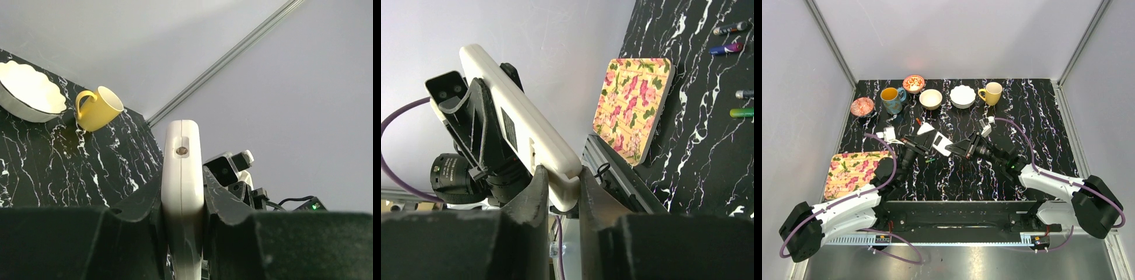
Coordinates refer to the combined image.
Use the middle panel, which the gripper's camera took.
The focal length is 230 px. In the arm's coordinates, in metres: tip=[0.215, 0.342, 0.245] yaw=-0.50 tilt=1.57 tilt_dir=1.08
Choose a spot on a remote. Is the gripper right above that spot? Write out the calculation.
Remote: at (512, 120)
Going straight down, the gripper lands at: (567, 172)
Gap right in the image ≈ 0.013 m (measured in the arm's xy plane; from this camera angle, the point appears left of the landing spot)
Gap up in the image ≈ 0.023 m
Image right, in the arm's axes = (cos(yaw), sin(yaw)) = (cos(-0.50), sin(-0.50)) = (0.878, -0.479)
Image up, in the arm's axes = (-sin(yaw), cos(yaw)) = (0.479, 0.878)
Move = gap right * image right + gap up * image up = 0.013 * (0.878, -0.479) + 0.023 * (0.479, 0.878) = (0.022, 0.014) m
Target = tip + move = (0.215, 0.342) + (0.022, 0.014) = (0.237, 0.356) m
Distance to move = sqrt(0.022^2 + 0.014^2) = 0.026 m
Lined up (within 0.02 m)? 0.026 >= 0.02, so no
